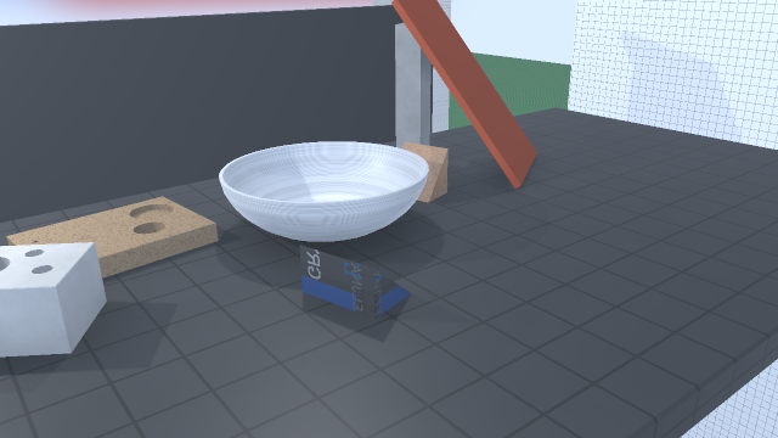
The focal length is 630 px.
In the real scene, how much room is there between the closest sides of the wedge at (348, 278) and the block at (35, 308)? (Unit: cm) 14.0
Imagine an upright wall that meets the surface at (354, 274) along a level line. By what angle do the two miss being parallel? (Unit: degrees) 0
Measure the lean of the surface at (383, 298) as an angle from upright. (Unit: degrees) 0
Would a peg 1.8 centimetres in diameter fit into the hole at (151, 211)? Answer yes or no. yes
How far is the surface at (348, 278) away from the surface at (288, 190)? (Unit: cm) 22.3
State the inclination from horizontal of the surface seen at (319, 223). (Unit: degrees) 61
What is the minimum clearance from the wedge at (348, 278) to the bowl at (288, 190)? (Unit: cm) 3.1
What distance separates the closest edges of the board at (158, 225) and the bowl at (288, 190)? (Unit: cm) 2.1
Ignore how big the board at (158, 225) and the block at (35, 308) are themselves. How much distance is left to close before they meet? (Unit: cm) 1.5
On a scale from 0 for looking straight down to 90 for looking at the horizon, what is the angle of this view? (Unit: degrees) 68
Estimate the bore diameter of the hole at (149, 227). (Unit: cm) 2.6
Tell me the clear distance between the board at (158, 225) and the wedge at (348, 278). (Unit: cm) 12.6
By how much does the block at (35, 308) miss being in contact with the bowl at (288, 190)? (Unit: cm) 11.3
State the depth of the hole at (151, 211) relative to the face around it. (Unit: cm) 0.6
